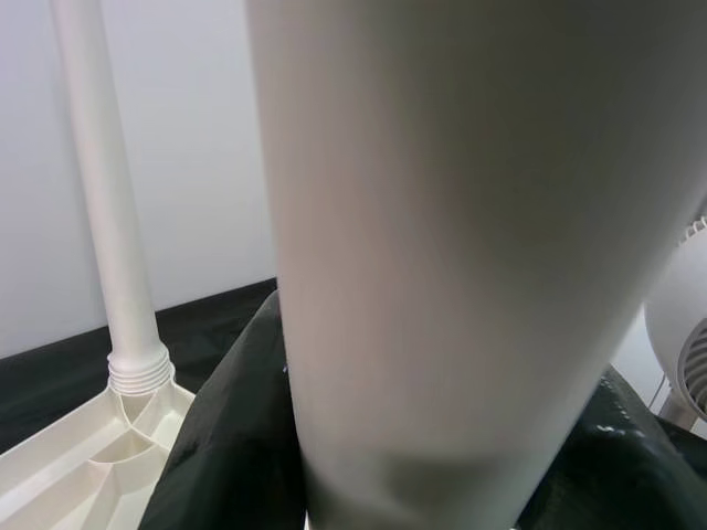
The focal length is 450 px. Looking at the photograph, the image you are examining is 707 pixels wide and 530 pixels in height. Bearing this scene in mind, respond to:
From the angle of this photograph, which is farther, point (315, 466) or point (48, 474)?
point (48, 474)

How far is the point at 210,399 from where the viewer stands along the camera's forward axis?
0.201ft

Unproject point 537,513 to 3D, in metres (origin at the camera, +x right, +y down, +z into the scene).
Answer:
(0.025, 0.036, 0.062)

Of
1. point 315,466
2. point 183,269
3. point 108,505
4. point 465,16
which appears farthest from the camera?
point 183,269

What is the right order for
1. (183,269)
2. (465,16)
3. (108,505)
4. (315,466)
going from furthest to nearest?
(183,269) > (108,505) > (315,466) > (465,16)

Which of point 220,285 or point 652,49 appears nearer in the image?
point 652,49

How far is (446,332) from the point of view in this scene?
0.180 ft

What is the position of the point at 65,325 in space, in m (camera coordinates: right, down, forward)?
(-0.321, 0.068, 0.478)

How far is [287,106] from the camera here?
0.163ft

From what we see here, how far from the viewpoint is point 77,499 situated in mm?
341

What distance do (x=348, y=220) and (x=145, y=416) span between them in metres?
0.419

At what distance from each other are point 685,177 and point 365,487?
53mm

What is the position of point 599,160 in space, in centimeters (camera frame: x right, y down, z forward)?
(2.4, -1.0, 4.5)

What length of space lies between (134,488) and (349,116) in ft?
1.353

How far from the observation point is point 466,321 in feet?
0.177

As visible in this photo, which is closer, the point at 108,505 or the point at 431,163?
the point at 431,163

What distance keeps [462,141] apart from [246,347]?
0.145 ft

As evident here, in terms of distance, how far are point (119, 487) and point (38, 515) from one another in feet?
0.177

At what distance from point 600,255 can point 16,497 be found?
1.450ft

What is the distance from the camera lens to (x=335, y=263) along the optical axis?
2.15 inches

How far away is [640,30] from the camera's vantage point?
3.9cm

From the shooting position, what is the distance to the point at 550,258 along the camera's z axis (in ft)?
0.164

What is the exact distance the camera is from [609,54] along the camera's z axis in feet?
0.131
